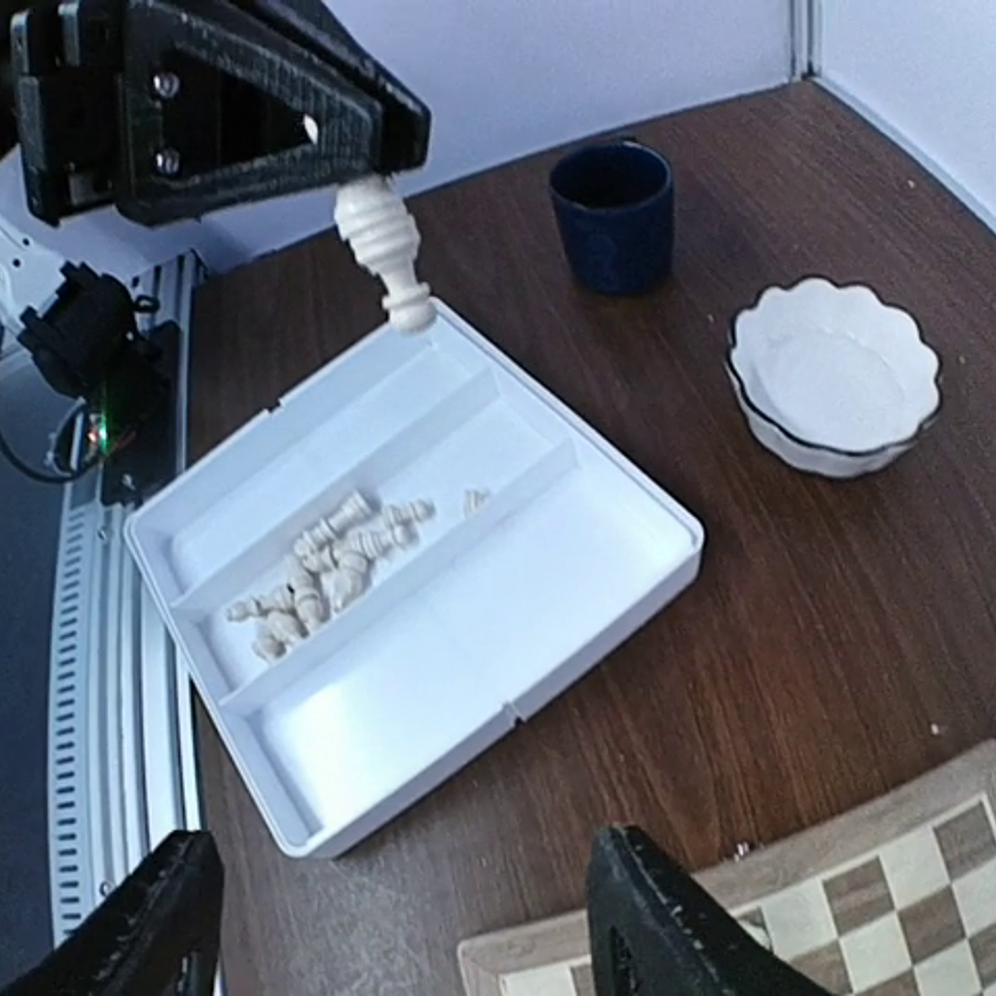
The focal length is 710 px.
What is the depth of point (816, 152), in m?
0.511
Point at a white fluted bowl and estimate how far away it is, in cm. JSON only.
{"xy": [833, 368], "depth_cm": 39.3}
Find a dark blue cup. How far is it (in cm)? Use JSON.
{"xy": [606, 212], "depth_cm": 42.1}
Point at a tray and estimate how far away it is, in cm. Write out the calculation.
Location: (482, 621)
Endpoints: (207, 704), (585, 423)
Span in pixels = sqrt((585 - 207)^2 + (704 - 423)^2) = 471 px
True span ≈ 27.2 cm
Depth = focal length * true span / span in pixels = 710 * 27.2 / 471 = 41.0 cm
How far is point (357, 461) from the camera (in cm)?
48.4
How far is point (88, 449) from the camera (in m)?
0.597
